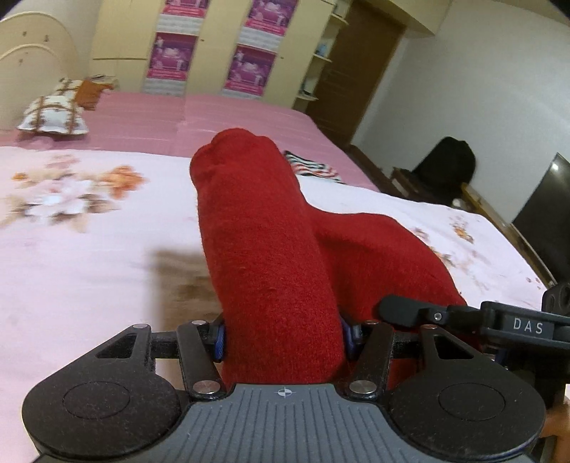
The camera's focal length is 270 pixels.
From the look of it, the point at x=249, y=94 is 2.208 meters from the camera.
How much farther the point at x=208, y=296 is than the point at x=333, y=392 from the camera: 0.223 meters.
In this image, the depth of the point at x=389, y=68 is roughly 2.698 meters.
Comparing how far the point at x=353, y=25 and the point at x=100, y=112 are from the camera, the farther is the point at x=353, y=25.
The z-distance from the camera to the point at x=293, y=393 is 0.061 meters.
The point at x=389, y=68 and the point at x=100, y=112 are 3.264 meters apart.
The Euclidean distance from the point at x=208, y=296 to the point at x=353, y=25 measures 3.337 meters.
The vector from the point at x=293, y=393 to the point at x=249, y=94 has a length of 2.632 meters.
